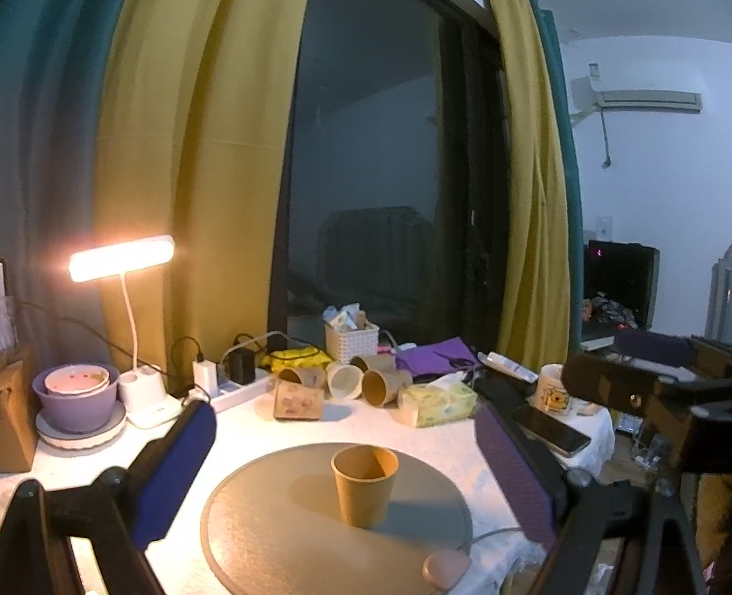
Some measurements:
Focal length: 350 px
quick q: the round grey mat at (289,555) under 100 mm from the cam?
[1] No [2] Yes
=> [1]
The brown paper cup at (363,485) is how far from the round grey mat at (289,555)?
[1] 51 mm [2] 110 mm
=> [2]
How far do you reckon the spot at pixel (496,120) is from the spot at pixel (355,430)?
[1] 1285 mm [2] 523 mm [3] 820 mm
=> [1]
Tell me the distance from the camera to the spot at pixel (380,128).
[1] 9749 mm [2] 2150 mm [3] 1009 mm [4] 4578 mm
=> [3]
